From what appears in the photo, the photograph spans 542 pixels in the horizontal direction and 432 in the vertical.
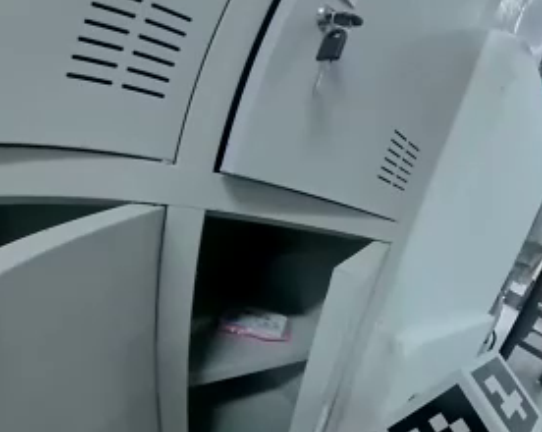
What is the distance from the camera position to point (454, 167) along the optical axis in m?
0.407

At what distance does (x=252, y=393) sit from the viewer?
59.5 centimetres

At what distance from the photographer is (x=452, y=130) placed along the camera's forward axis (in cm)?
39.1

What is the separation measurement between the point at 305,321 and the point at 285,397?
210mm

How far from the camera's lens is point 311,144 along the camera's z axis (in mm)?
276

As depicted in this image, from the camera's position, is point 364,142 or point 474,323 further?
point 474,323

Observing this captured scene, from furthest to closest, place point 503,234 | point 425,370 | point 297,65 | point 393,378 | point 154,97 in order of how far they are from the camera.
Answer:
point 503,234
point 425,370
point 393,378
point 297,65
point 154,97

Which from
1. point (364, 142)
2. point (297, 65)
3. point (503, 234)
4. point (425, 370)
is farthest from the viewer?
point (503, 234)

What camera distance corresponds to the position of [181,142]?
0.241 metres

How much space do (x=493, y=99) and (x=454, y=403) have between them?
0.431m

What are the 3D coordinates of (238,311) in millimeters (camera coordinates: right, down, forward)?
(-61, 157, 512)

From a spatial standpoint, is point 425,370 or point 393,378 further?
point 425,370

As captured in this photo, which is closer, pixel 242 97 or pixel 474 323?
pixel 242 97

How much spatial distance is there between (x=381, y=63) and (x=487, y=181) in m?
0.321

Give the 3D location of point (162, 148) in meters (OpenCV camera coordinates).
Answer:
(-0.078, -0.050, 0.234)

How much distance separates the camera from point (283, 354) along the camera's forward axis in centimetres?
42.4

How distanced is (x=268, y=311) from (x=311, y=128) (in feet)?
1.286

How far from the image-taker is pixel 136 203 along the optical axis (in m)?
0.236

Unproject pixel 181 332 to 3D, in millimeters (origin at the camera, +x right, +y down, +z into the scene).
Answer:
(-87, 100, 273)

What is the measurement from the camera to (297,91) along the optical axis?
252 mm

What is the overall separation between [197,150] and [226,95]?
0.152ft

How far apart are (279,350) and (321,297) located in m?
0.145

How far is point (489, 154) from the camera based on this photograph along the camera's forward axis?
42.4 cm
